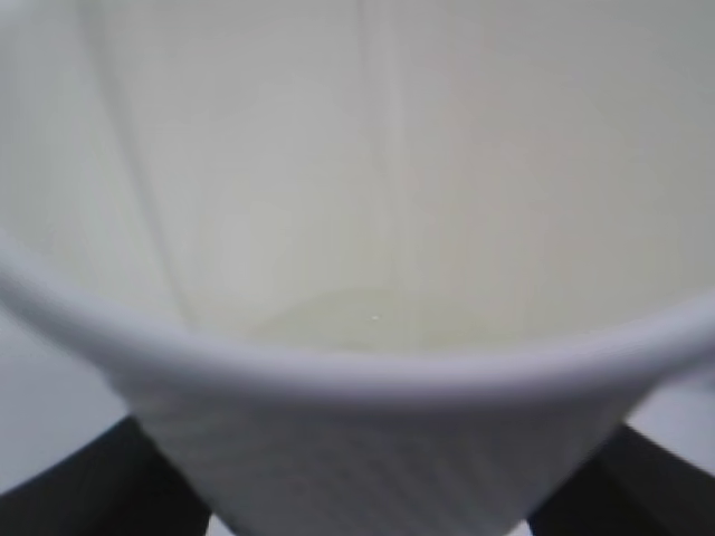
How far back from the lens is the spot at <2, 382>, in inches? roughly 14.9 inches
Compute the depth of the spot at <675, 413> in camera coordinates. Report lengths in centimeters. roughly 33.0 centimeters
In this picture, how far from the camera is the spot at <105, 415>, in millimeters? roughly 357 millimeters
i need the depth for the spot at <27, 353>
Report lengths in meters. roughly 0.399 meters
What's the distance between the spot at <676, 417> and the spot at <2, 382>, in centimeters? roughly 43.4 centimeters
